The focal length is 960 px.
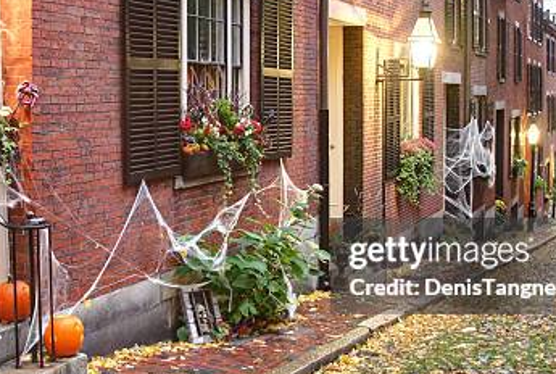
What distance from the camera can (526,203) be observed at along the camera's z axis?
32.7 metres

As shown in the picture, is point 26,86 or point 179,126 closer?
point 26,86

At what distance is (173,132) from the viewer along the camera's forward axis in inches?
322

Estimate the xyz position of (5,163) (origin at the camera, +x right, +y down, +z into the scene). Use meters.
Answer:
(-1.78, -0.15, 6.18)

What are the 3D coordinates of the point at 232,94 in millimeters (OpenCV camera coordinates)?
(-454, -933, 9589)

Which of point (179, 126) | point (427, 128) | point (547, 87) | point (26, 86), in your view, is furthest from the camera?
point (547, 87)

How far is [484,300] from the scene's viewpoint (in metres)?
13.1

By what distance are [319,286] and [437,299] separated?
173 cm

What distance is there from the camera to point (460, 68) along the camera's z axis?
2048cm

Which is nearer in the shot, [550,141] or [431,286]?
[431,286]

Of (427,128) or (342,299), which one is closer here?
(342,299)

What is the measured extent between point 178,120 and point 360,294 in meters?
4.67

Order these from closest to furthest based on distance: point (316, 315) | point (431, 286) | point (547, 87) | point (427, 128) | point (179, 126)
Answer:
point (179, 126) → point (316, 315) → point (431, 286) → point (427, 128) → point (547, 87)

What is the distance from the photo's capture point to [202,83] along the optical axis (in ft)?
29.7

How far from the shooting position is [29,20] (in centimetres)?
625

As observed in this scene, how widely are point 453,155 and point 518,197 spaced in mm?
11640

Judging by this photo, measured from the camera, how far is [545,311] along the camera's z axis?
11.9m

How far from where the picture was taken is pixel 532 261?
18.9 metres

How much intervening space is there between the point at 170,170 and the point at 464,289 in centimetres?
713

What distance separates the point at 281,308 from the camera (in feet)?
29.6

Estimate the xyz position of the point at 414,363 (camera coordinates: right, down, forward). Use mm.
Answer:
(1163, 1499, 8237)

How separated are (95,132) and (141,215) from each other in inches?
37.9

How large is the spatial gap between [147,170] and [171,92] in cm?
80
